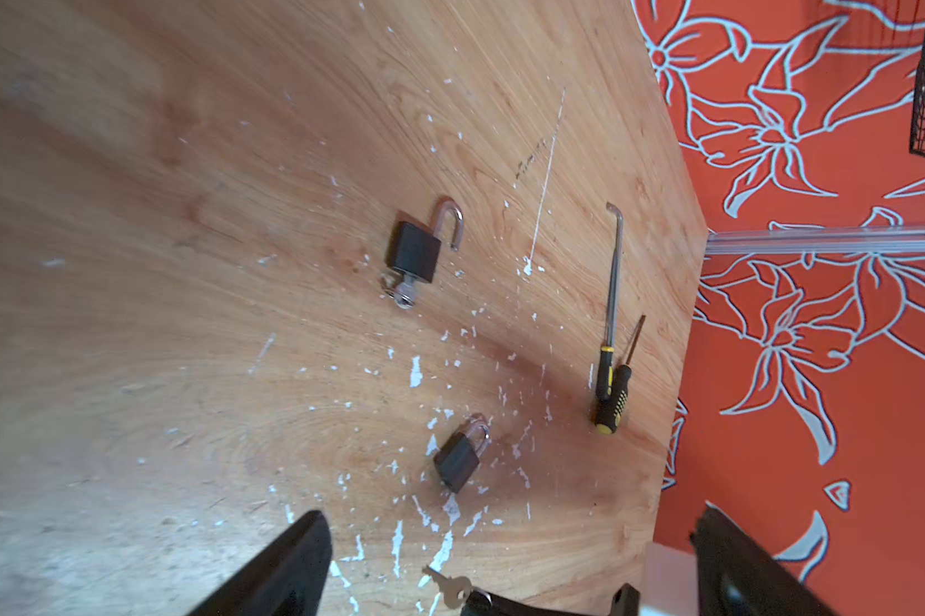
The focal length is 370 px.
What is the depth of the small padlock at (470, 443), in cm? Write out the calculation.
Actual span ≈ 5.5 cm
Opposite edges: (441, 479), (487, 424)
Apparent span = √((487 - 441)² + (479 - 424)²) = 72 px
Distance from the camera = focal length · actual span / apparent span = 370 · 5.5 / 72 = 28.3 cm
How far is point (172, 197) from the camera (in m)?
0.156
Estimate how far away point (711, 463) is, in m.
0.742
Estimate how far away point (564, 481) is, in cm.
42.3
